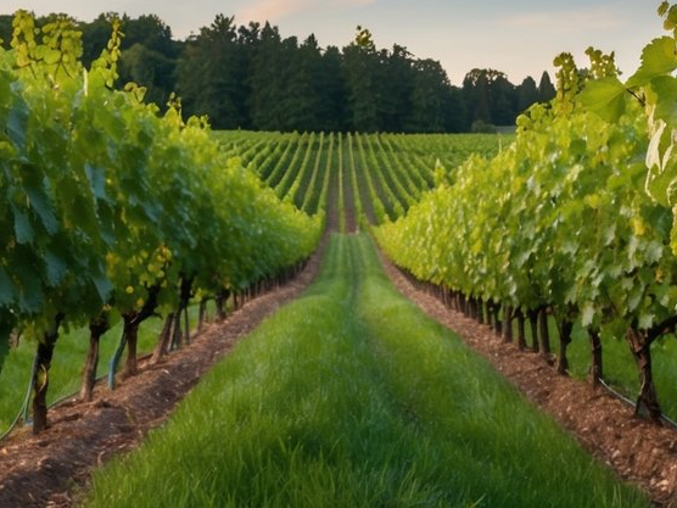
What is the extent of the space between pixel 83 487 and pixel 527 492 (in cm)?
278

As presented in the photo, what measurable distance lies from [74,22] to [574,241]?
468cm

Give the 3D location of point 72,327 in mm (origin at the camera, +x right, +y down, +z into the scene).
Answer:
(-2361, 639, 7530)

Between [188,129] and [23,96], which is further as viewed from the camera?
[188,129]

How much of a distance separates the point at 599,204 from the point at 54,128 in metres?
4.33

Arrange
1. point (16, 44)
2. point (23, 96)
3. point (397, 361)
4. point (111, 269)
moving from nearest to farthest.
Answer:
point (23, 96) < point (16, 44) < point (111, 269) < point (397, 361)

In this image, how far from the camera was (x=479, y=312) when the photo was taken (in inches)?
699

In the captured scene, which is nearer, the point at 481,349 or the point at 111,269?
the point at 111,269

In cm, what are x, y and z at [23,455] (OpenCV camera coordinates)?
(-218, 138, 593)

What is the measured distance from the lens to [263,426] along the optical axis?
17.0 feet

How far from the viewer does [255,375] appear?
7.61 m

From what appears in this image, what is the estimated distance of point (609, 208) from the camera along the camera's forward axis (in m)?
6.84

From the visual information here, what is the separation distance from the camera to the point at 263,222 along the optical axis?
18315mm

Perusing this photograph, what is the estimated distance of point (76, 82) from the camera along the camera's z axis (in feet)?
20.1

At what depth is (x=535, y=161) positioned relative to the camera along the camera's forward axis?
377 inches

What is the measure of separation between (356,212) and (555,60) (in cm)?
5535

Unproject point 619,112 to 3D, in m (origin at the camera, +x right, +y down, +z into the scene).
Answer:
(1.04, -0.53, 3.23)

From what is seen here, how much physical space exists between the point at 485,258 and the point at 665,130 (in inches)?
347

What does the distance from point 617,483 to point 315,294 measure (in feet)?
60.5

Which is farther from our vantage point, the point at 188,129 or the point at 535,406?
the point at 188,129

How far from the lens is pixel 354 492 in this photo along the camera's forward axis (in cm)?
417

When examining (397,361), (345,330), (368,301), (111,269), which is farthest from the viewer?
(368,301)

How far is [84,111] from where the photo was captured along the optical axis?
586 centimetres
